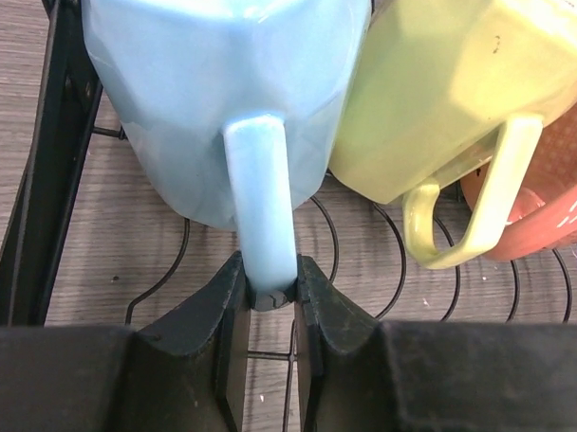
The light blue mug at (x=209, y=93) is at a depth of nine centimetres.
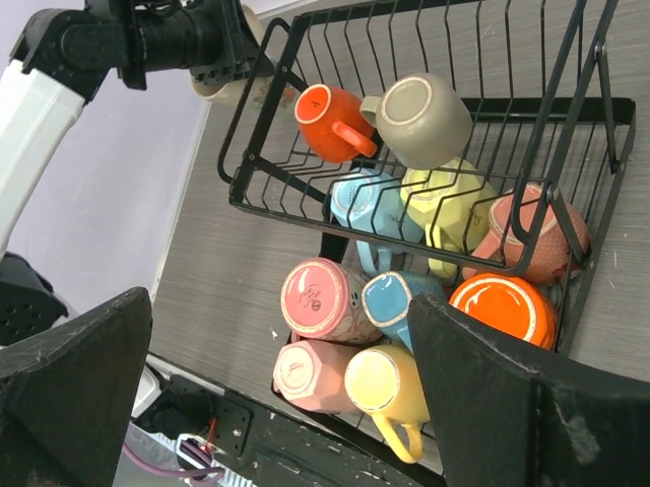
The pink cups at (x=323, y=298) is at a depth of forty-six centimetres.
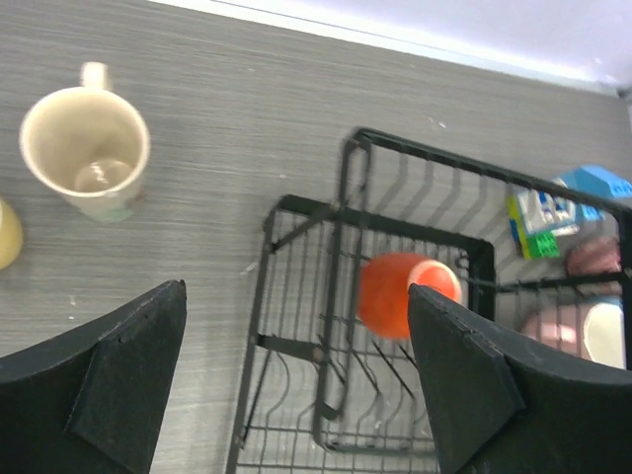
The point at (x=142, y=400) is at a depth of eleven centimetres.
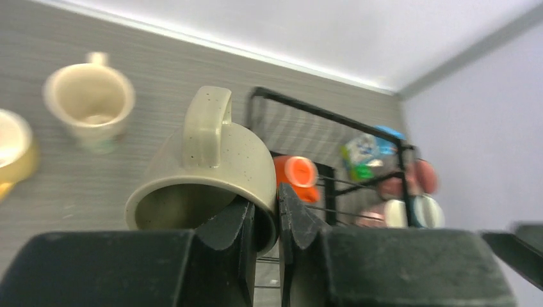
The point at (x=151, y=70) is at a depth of fifty-six centimetres.
